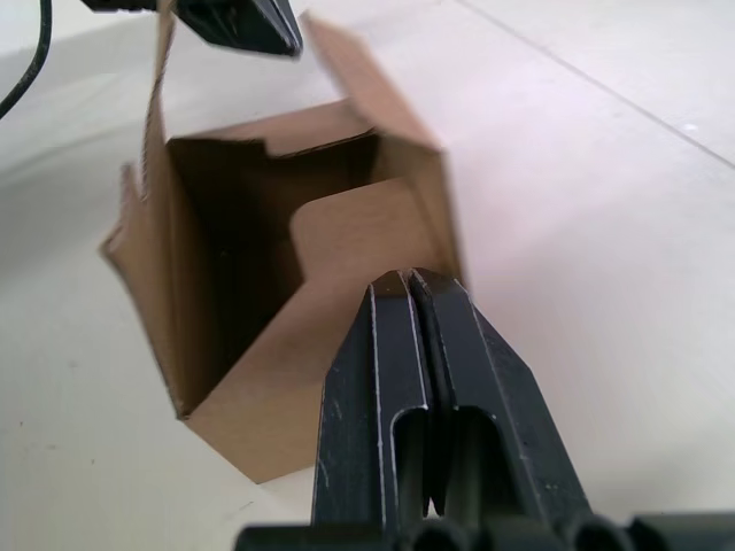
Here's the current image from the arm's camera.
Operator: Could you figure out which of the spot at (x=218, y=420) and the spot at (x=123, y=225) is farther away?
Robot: the spot at (x=218, y=420)
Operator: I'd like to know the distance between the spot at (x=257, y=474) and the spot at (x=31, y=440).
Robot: 9.3 centimetres
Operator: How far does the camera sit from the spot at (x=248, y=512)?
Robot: 13.6 centimetres
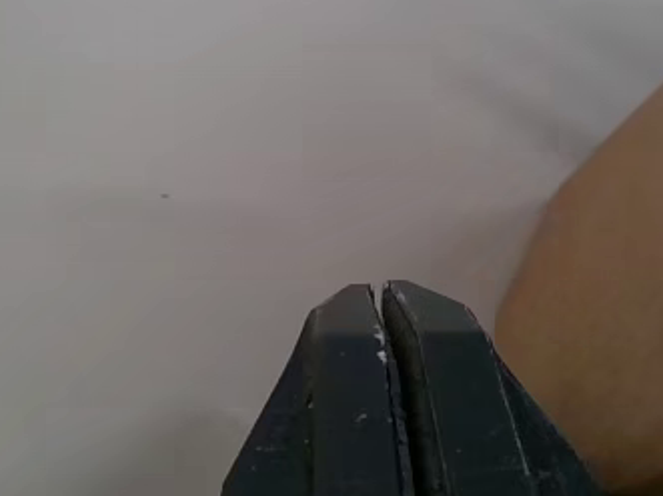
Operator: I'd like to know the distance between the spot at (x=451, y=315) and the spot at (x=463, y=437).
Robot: 1.7 centimetres
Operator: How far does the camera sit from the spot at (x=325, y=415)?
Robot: 6.7 centimetres
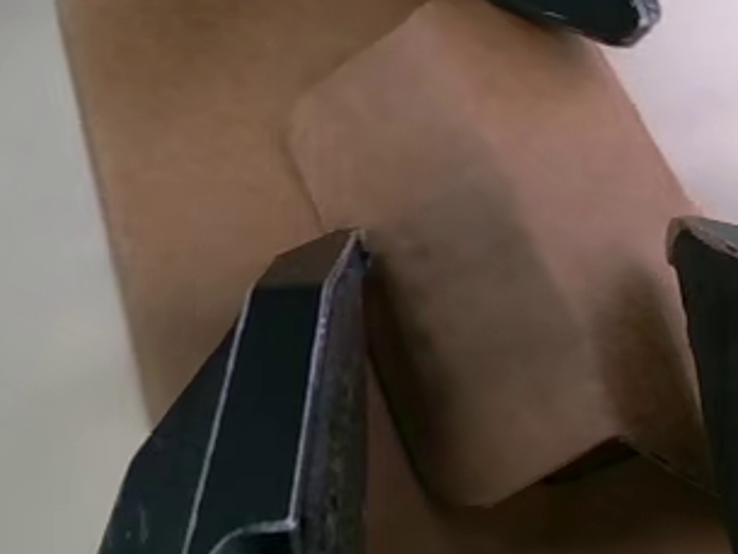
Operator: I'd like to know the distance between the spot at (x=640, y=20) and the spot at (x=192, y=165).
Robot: 5.6 centimetres
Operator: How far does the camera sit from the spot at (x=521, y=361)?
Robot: 9.5 centimetres
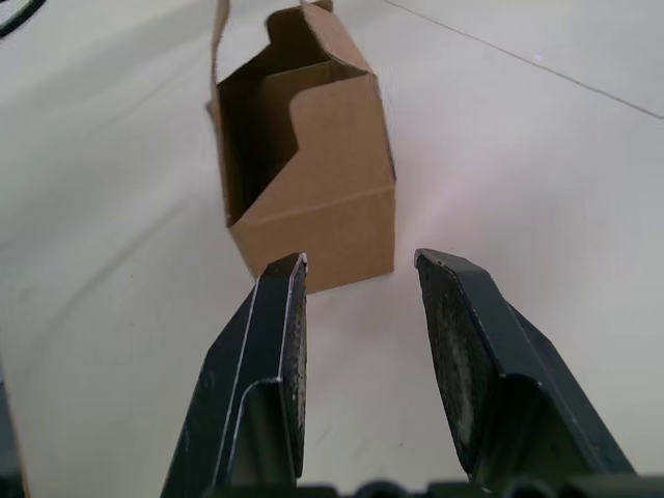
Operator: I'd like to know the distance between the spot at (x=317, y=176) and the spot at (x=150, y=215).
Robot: 16.3 centimetres
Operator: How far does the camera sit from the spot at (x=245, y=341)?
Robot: 6.5 centimetres
